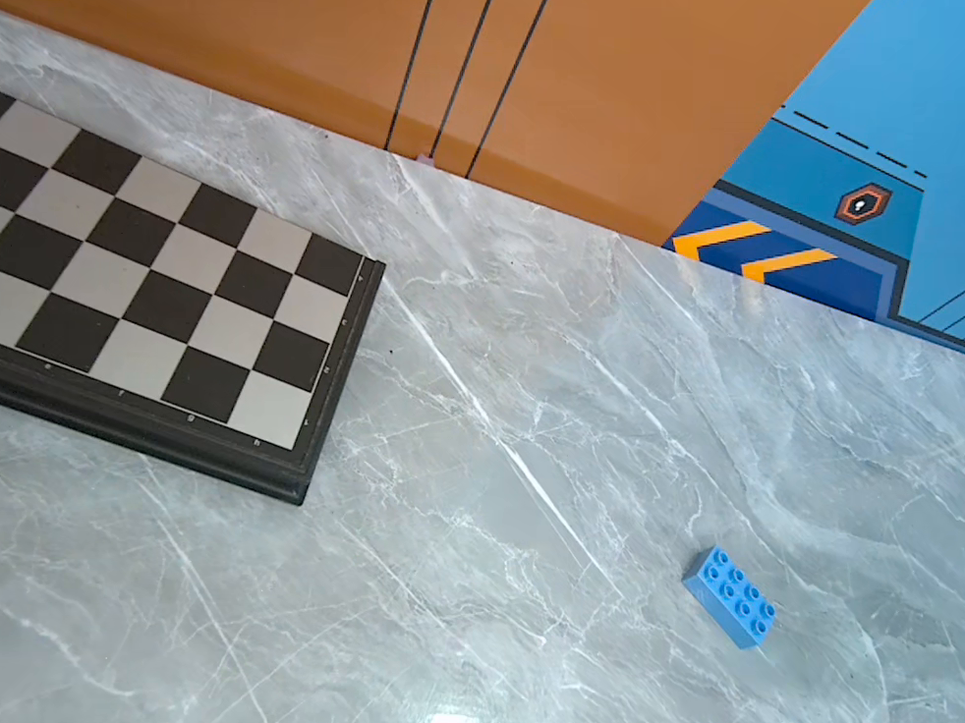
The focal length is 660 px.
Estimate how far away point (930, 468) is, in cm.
66.6
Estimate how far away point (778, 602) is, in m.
0.515
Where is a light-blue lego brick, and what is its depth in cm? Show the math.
Location: (722, 588)
Opposite edges: (700, 564), (765, 637)
Apparent span = √((765 - 700)² + (637 - 564)²) = 98 px
Real span ≈ 6.6 cm
Distance from the camera = focal length × real span / apparent span = 660 × 6.6 / 98 = 44.4 cm
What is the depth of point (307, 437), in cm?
37.5
